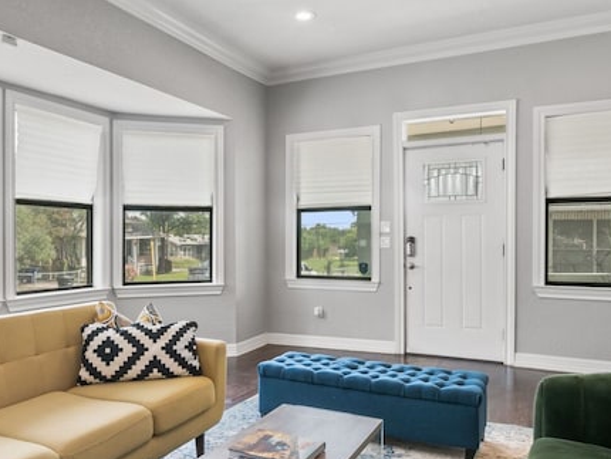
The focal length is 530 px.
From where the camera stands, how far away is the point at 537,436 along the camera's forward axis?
7.02ft

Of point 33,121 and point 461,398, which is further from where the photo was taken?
point 33,121

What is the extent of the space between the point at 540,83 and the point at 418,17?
4.19 feet

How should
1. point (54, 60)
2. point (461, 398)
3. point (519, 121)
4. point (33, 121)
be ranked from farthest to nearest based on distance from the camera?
1. point (519, 121)
2. point (33, 121)
3. point (54, 60)
4. point (461, 398)

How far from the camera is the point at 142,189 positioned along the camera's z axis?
203 inches

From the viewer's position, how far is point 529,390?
14.1 ft

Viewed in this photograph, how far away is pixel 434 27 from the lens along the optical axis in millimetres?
4960

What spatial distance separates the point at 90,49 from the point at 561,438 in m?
3.58

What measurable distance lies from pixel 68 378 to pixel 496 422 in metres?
2.71

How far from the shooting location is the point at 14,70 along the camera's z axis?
12.2 feet

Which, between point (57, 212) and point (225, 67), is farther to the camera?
point (225, 67)

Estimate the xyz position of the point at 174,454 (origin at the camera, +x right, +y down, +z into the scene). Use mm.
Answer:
(-759, 1295, 2948)

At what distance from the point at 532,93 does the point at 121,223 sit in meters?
3.98

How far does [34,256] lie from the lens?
4.27 meters

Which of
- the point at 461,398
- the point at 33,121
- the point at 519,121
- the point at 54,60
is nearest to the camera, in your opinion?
the point at 461,398

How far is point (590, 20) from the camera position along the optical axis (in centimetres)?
480

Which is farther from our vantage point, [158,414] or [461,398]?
[461,398]

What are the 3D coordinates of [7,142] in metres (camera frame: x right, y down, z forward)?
(-2.29, -0.67, 3.97)

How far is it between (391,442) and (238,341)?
264 cm

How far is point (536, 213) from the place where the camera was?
4987 mm

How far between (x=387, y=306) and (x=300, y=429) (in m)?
3.36

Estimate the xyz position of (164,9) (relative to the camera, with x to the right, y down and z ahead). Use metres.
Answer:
(-1.13, -1.75, 4.26)

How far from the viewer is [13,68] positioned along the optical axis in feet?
12.0
